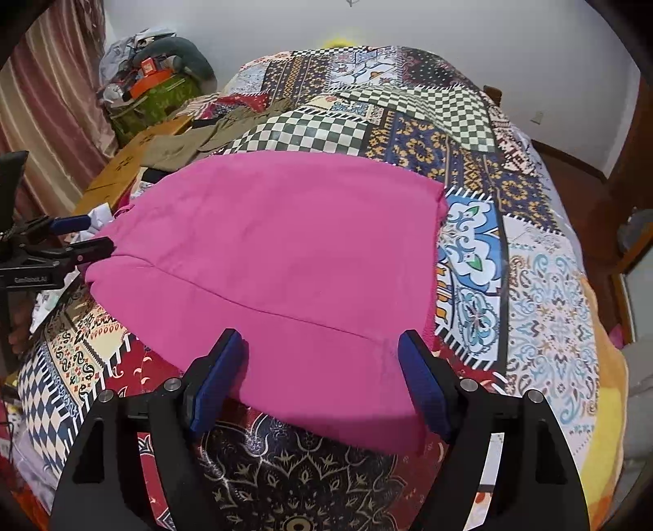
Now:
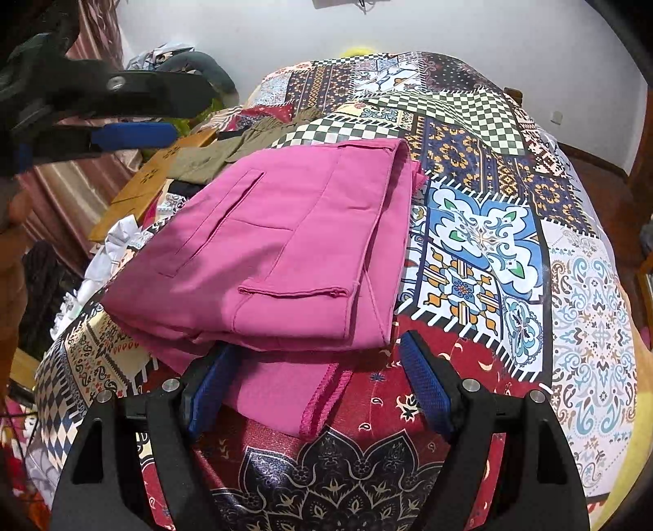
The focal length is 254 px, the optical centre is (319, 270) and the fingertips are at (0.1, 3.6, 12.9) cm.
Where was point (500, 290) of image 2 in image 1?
[454, 281]
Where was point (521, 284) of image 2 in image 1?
[479, 277]
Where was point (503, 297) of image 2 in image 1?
[457, 288]
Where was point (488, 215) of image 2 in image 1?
[450, 208]
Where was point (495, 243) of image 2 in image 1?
[454, 236]
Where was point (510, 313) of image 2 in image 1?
[463, 303]
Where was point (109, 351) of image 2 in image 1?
[87, 337]
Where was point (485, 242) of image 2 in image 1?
[445, 235]
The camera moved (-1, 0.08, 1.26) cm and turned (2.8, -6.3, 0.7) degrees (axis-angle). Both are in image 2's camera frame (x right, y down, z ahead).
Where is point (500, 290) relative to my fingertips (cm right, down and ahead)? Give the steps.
Match in image 1: (454, 281)
Lens distortion: too large to triangulate
Depth ≈ 15.9 cm
Right of the camera ≈ 13.9 cm
Down from the camera ≈ 1.5 cm
From the fingertips = (right, down, depth) − fingertips = (13.9, 1.5, 15.9) − (0.1, 3.6, 12.9) = (13.8, -2.1, 3.0) cm
If I closed now, would that point be between the fingertips? no
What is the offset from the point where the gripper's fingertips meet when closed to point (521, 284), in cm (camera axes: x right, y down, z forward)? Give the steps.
Match in image 1: (479, 277)
Lens distortion: too large to triangulate
Depth ≈ 17.3 cm
Right of the camera ≈ 18.1 cm
Down from the camera ≈ 1.3 cm
From the fingertips = (right, down, depth) − fingertips = (18.1, 1.3, 17.3) − (0.1, 3.6, 12.9) = (18.0, -2.3, 4.4) cm
If I closed now, would that point be between the fingertips? no
